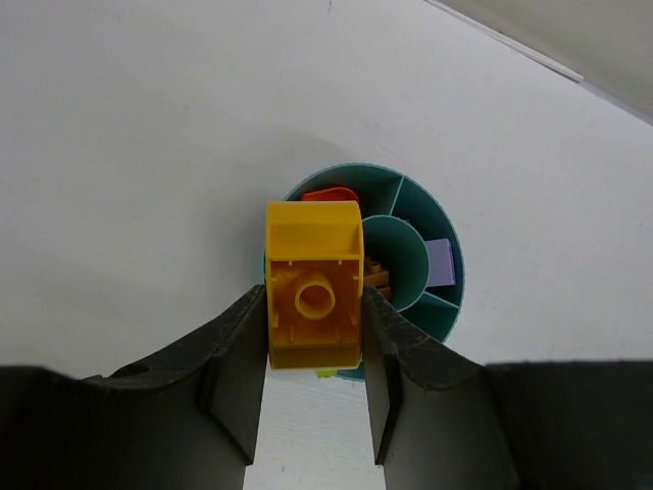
**Question:** Depth of the orange-yellow lego at (314, 278) from the viewer?
(A) 19.6 cm
(B) 9.0 cm
(C) 13.3 cm
(D) 29.0 cm
**Answer:** (C) 13.3 cm

**Question:** For this image, determine the depth of the round teal dish at (450, 306).
(A) 28.8 cm
(B) 61.9 cm
(C) 13.4 cm
**Answer:** (A) 28.8 cm

**Question:** For the surface at (99, 250) and the surface at (193, 28), whose distance to the camera is larger?
(A) the surface at (99, 250)
(B) the surface at (193, 28)
**Answer:** (B) the surface at (193, 28)

**Question:** If I'm looking through this camera, how far away is the surface at (95, 61)?
(A) 33.0 cm
(B) 17.9 cm
**Answer:** (A) 33.0 cm

**Question:** What's the spatial distance between the orange-yellow lego at (314, 278) and the round teal dish at (450, 306)?
(A) 18.3 cm
(B) 98.1 cm
(C) 56.1 cm
(D) 32.0 cm
**Answer:** (A) 18.3 cm

